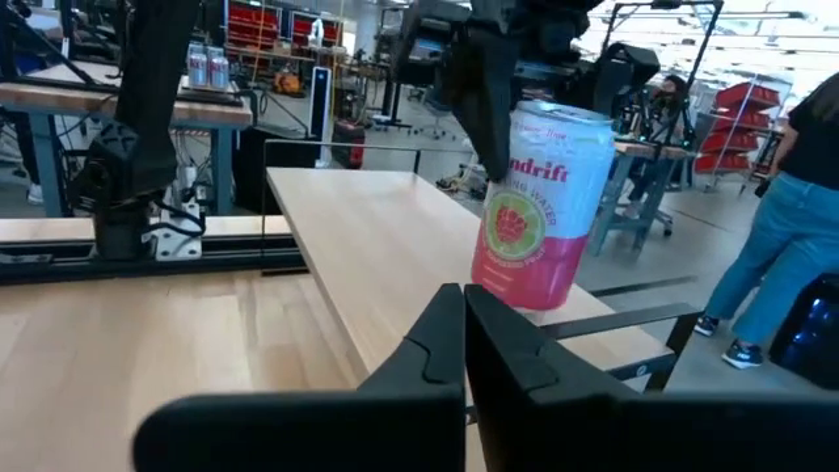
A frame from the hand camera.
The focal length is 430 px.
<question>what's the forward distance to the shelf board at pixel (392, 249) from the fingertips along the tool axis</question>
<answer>22.2 centimetres.</answer>
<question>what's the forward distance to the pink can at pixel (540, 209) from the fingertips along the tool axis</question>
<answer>13.2 centimetres.</answer>
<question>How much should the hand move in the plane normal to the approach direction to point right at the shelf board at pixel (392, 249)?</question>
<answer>3.2 centimetres left, 7.6 centimetres down.</answer>
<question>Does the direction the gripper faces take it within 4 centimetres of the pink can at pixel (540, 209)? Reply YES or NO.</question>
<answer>NO.</answer>
